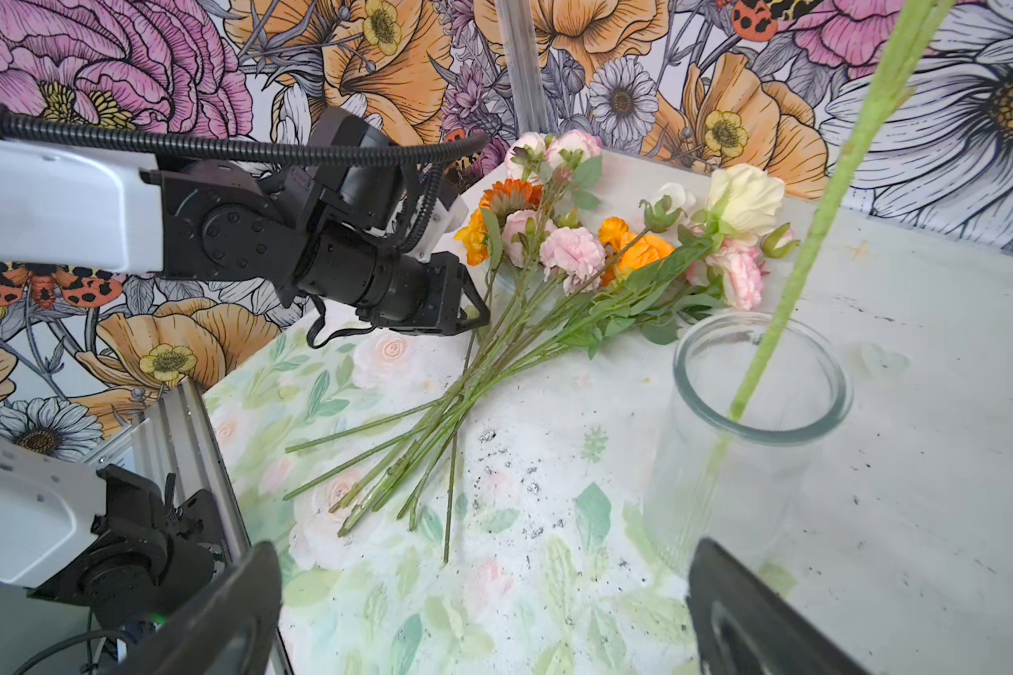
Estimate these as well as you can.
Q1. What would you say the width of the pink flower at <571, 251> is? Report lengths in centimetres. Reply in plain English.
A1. Measured across, the pink flower at <571, 251> comes to 6.5 cm.

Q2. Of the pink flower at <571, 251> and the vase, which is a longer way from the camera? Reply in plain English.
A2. Measured from the camera, the farther of the pink flower at <571, 251> and the vase is the pink flower.

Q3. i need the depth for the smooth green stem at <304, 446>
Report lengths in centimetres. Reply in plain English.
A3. The scene depth at the smooth green stem at <304, 446> is 47.3 cm.

